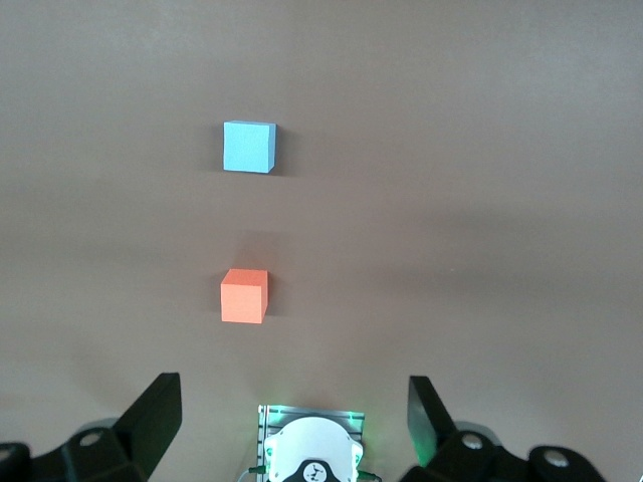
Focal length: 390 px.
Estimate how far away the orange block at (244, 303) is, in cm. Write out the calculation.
True size ≈ 8.3 cm
Opposite edges: (244, 269), (244, 322)
Size in pixels = 322 − 269 = 53 px
Depth = focal length × true size ÷ size in pixels = 390 × 8.3 ÷ 53 = 61.1 cm
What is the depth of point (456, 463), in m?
0.10
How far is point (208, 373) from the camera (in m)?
0.69
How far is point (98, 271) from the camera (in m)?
0.63
